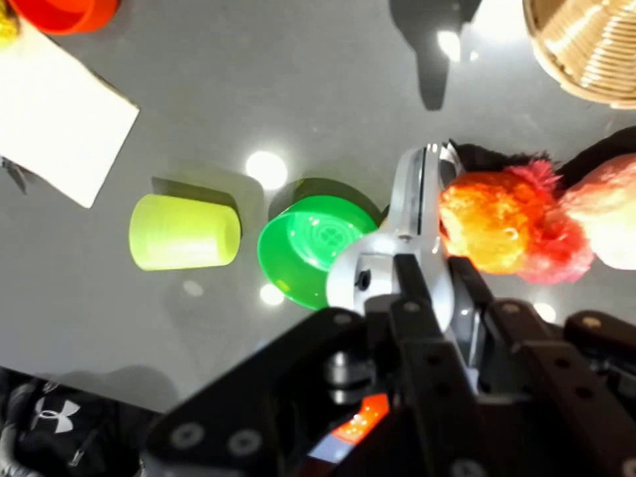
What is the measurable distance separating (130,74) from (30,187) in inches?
8.91

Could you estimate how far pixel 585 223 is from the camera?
323mm

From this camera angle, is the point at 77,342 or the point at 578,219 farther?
the point at 77,342

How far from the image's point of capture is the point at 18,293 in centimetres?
72.2

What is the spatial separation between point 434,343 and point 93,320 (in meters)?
0.70

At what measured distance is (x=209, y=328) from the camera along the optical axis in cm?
63.4

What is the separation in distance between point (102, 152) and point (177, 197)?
0.277 ft

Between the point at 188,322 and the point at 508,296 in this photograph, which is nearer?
the point at 508,296

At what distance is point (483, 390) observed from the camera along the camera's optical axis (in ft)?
0.43

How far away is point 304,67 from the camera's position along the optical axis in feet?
1.25

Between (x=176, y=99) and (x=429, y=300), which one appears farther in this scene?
(x=176, y=99)

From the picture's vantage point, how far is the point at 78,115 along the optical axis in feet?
1.58

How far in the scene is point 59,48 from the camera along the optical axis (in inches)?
17.38

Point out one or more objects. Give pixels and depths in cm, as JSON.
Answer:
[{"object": "orange-red plush", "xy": [494, 222], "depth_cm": 34.0}, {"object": "peach-coloured plush ball", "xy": [635, 209], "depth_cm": 30.5}, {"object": "small green bowl", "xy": [291, 258], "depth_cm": 49.3}]

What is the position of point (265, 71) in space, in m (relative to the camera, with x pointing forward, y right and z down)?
(0.394, -0.041, -0.135)

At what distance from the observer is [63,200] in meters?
0.57

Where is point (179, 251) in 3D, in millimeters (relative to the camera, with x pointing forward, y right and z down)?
(457, -127, 12)

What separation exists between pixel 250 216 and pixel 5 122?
27.0 centimetres
